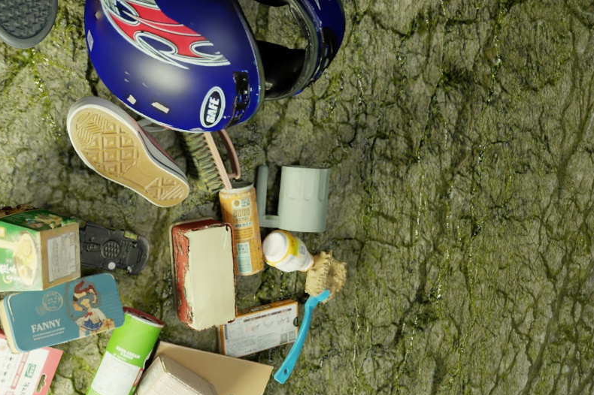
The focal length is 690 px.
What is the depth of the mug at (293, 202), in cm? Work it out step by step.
Edge pixels: (256, 198), (327, 198)
Actual size parallel to the image plane ~ 11.8 cm
Apparent size = 327 - 256 = 71 px
Distance from the camera = focal length * actual size / apparent size = 690 * 11.8 / 71 = 114.7 cm
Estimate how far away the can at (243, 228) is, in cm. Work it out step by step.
Edge pixels: (235, 181), (246, 275)
Actual size parallel to the image plane ~ 15.4 cm
Apparent size = sqrt((246 - 235)**2 + (275 - 181)**2) = 95 px
Distance from the camera = focal length * actual size / apparent size = 690 * 15.4 / 95 = 111.9 cm
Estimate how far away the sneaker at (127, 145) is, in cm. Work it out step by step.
Edge pixels: (73, 105), (173, 205)
Actual size parallel to the image plane ~ 20.2 cm
Apparent size = sqrt((173 - 73)**2 + (205 - 105)**2) = 141 px
Distance from the camera = focal length * actual size / apparent size = 690 * 20.2 / 141 = 98.9 cm
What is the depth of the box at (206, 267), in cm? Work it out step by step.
Edge pixels: (199, 218), (207, 328)
Actual size parallel to the image plane ~ 17.5 cm
Apparent size = sqrt((207 - 199)**2 + (328 - 218)**2) = 110 px
Distance from the camera = focal length * actual size / apparent size = 690 * 17.5 / 110 = 109.8 cm
